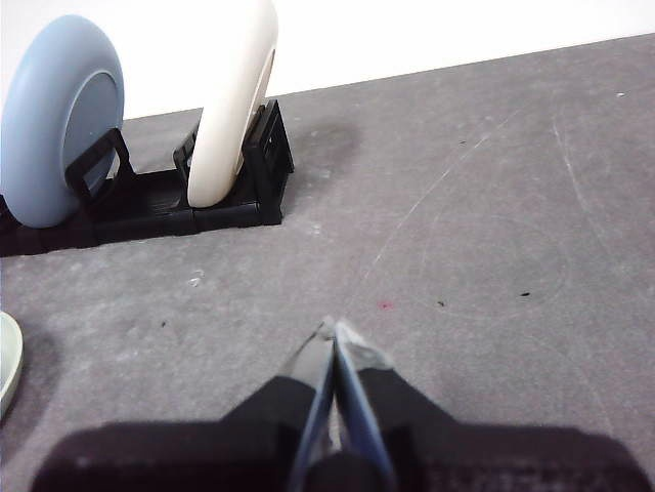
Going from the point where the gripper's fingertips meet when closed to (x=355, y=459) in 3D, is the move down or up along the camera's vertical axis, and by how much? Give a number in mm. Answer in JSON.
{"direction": "down", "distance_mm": 18}

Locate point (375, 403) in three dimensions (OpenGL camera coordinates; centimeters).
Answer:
(0.7, -2.9, -8.6)

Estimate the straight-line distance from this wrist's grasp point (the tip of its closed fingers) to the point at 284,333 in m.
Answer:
0.176

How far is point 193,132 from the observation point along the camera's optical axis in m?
0.421

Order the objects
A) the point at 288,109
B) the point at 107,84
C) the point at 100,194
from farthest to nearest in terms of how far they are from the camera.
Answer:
the point at 288,109 → the point at 100,194 → the point at 107,84

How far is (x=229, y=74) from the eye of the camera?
0.334m

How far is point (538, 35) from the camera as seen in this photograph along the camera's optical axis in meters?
0.692

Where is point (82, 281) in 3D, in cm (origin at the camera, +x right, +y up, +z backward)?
(-21.6, -3.1, -39.6)

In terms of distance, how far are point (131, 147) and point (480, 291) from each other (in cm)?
55.3

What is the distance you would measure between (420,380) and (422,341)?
2.8cm

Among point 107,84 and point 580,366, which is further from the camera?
point 107,84

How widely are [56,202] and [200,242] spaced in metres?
0.129

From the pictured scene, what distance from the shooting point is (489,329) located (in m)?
0.276

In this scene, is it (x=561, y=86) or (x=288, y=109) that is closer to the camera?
(x=561, y=86)

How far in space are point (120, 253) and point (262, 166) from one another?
0.156 meters

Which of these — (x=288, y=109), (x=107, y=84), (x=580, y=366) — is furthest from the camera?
(x=288, y=109)

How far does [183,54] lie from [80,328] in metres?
0.518

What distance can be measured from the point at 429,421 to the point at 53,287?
407 mm

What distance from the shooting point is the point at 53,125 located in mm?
361

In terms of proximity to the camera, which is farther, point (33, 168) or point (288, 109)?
point (288, 109)

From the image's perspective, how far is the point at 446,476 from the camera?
53mm

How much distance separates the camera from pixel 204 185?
0.377 m

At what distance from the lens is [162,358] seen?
304 millimetres

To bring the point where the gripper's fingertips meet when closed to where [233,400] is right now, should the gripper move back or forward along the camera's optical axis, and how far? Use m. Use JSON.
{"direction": "forward", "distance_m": 0.132}

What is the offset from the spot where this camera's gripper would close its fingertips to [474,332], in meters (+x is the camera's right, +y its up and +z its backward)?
(0.083, -0.027, -0.143)

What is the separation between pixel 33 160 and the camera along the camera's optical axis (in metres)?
0.358

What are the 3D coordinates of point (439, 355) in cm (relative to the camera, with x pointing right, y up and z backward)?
(6.0, -6.4, -26.7)
